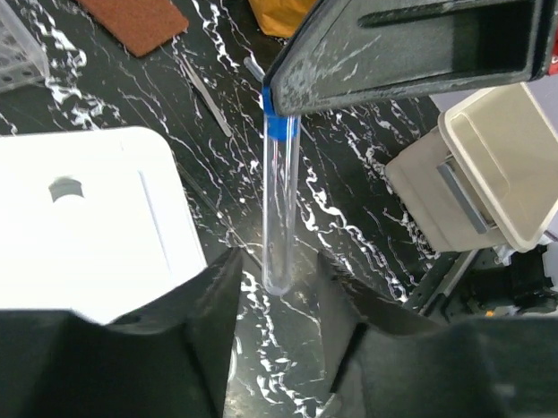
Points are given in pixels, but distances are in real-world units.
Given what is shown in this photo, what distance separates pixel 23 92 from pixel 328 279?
40.3cm

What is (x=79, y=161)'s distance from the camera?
356 millimetres

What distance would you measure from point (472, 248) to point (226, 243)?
0.36 m

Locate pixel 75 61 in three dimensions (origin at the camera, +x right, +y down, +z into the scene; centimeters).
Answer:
(-23.2, -16.8, 39.7)

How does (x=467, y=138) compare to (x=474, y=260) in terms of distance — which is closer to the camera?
(x=474, y=260)

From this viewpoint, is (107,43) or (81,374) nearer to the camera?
(81,374)

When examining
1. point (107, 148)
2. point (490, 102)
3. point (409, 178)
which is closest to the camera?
point (107, 148)

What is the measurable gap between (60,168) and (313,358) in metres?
0.35

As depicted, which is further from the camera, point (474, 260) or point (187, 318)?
point (474, 260)

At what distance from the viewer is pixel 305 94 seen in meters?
0.11

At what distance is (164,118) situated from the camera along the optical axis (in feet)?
1.40

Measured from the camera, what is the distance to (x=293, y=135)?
0.13 m

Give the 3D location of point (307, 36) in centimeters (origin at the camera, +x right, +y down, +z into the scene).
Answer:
(0.8, -5.1, 10.3)

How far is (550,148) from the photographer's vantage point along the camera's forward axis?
602mm

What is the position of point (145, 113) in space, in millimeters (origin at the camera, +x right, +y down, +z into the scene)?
(-159, -114, 416)

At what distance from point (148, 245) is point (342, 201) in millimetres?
280

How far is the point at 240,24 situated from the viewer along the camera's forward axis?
0.53m

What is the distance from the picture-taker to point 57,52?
39.0 cm

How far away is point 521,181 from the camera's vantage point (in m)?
0.63

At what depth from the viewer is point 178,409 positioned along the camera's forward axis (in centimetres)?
6.7

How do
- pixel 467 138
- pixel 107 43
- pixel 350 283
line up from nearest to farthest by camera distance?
pixel 350 283
pixel 107 43
pixel 467 138

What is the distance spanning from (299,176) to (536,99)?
511 mm

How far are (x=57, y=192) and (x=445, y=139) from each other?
1.481 feet
